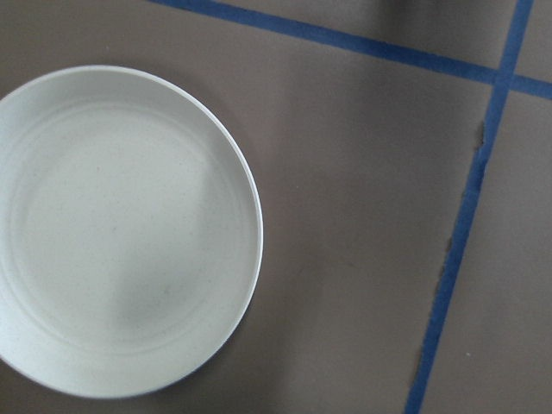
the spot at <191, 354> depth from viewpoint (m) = 0.258
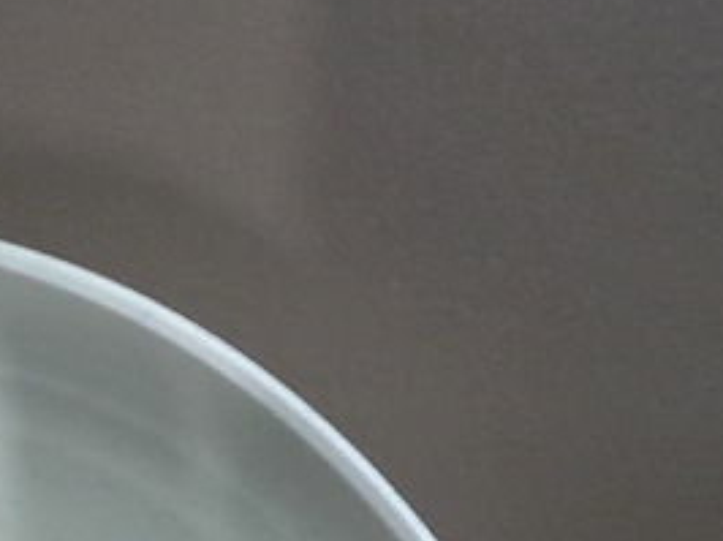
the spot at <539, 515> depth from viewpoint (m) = 0.175
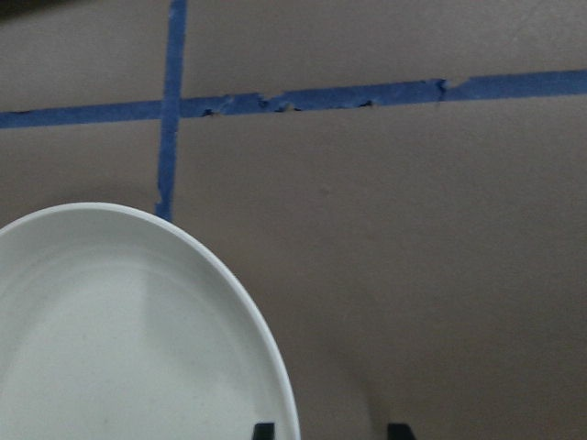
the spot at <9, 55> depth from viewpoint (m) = 0.243
